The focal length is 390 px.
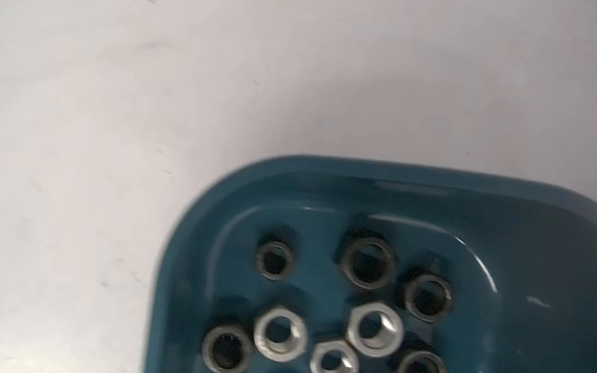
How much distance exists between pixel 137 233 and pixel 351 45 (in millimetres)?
134

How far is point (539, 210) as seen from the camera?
0.15 meters

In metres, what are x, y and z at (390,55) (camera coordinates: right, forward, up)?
(0.040, 0.201, 0.057)

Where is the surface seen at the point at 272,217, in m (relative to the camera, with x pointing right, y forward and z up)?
(-0.014, 0.188, -0.014)

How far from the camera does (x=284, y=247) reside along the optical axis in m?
0.18

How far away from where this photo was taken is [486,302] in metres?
0.20

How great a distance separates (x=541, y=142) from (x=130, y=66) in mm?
194

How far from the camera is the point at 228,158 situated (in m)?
0.19

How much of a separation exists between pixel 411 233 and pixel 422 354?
5.0cm

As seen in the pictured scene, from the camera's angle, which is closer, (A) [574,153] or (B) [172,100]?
(B) [172,100]

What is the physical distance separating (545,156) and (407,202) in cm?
6.9

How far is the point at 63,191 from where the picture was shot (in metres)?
0.17

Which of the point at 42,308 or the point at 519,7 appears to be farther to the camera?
the point at 519,7

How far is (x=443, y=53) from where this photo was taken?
8.06 inches

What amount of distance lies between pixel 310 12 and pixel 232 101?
0.05 m

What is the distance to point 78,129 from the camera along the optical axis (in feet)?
0.58

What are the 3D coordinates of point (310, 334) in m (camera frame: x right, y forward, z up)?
(0.004, 0.190, -0.066)

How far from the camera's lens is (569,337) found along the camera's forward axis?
172 millimetres

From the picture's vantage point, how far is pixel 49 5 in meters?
0.17

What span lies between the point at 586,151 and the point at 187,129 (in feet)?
0.59
